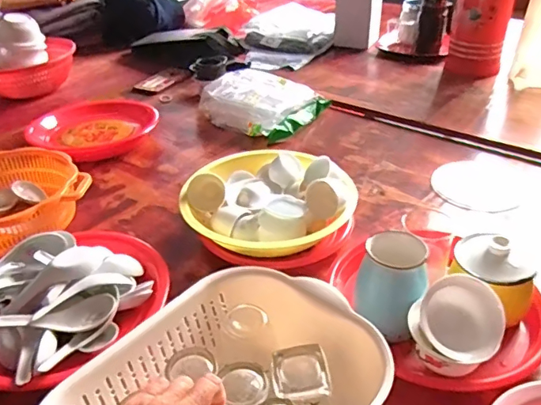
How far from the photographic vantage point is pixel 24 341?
557mm

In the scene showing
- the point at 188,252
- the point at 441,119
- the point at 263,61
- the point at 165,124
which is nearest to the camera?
the point at 188,252

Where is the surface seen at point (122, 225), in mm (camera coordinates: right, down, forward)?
(-238, 36, 799)

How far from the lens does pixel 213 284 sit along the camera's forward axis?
21.12 inches

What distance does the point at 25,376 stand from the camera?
1.727ft

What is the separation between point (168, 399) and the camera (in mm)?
374

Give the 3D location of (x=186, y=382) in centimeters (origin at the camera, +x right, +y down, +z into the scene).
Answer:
(-6.8, 14.5, 40.1)

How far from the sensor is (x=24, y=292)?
57.9 centimetres

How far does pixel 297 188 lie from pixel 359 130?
0.334 metres

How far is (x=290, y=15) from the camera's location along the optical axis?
156.6cm

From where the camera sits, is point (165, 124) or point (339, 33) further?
point (339, 33)

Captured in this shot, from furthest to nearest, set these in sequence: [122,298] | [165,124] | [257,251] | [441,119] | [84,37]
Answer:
[84,37] → [165,124] → [441,119] → [257,251] → [122,298]

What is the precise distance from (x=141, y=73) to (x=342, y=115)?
677 millimetres

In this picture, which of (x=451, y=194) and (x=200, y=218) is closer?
(x=200, y=218)

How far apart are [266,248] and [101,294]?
21.7 cm

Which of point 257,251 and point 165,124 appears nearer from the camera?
point 257,251

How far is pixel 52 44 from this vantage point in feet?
4.217

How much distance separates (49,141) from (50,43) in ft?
1.319

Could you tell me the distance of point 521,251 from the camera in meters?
0.704

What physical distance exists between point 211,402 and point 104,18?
141.4 centimetres

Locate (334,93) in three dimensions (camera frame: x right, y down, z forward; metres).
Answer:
(0.147, -0.252, 1.151)

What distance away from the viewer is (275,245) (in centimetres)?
67.4

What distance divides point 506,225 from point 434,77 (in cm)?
59.9
